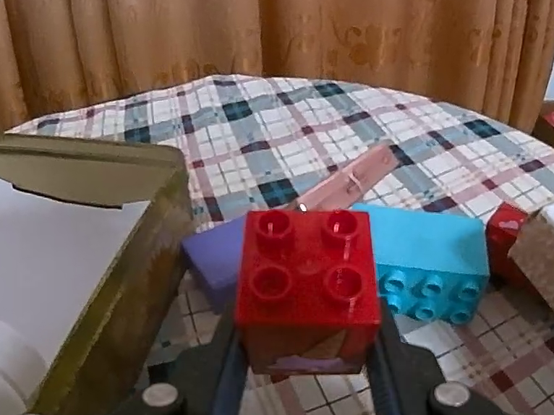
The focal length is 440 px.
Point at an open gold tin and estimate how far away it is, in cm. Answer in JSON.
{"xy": [145, 169], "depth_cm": 22.0}
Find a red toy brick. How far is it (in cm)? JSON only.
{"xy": [306, 277], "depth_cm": 9.6}
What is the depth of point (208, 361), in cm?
8.8
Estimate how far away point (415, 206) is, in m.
0.25
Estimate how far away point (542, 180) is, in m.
0.26
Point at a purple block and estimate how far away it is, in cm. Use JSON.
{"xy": [210, 259], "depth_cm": 19.5}
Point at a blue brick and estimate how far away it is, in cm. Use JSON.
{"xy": [431, 267], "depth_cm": 17.3}
